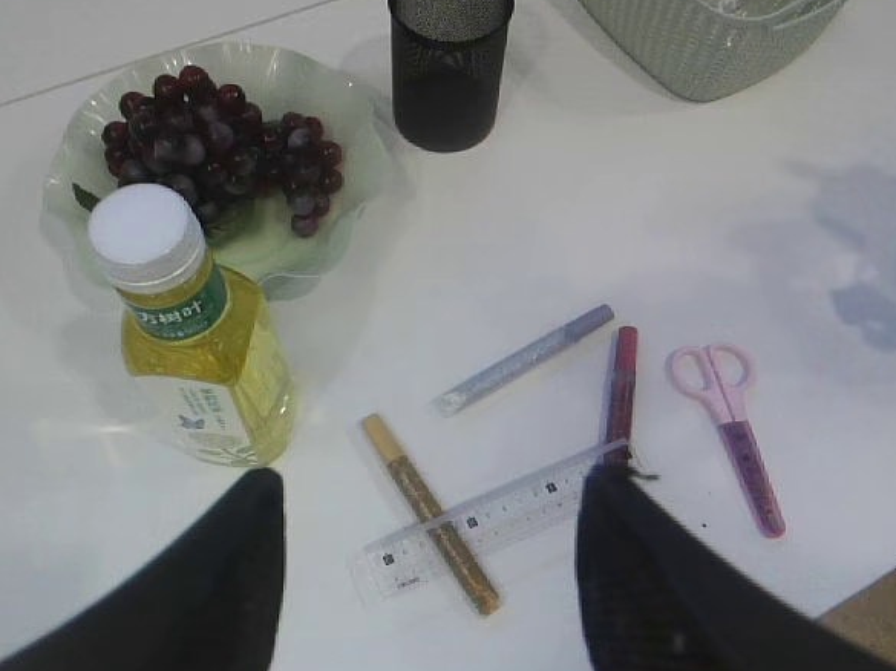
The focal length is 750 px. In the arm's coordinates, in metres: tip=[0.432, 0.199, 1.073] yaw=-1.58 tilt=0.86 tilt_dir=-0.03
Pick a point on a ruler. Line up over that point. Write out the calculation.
Ruler: at (501, 515)
Where the gripper would land: (412, 661)
Gap right in the picture ≈ 0.050 m
Gap up in the picture ≈ 0.075 m
Picture right, in the arm's axes = (cos(yaw), sin(yaw)) = (cos(-1.58), sin(-1.58)) = (-0.009, -1.000)
Picture up, in the arm's axes = (-sin(yaw), cos(yaw)) = (1.000, -0.009)
Move = gap right × picture right + gap up × picture up = 0.050 × (-0.009, -1.000) + 0.075 × (1.000, -0.009) = (0.075, -0.051) m
New position = tip + move = (0.432, 0.199) + (0.075, -0.051) = (0.507, 0.148) m
Length of the move = √(0.075² + (-0.051)²) = 0.091 m
Lined up already (within 0.02 m)? 0.091 ≥ 0.02, so no
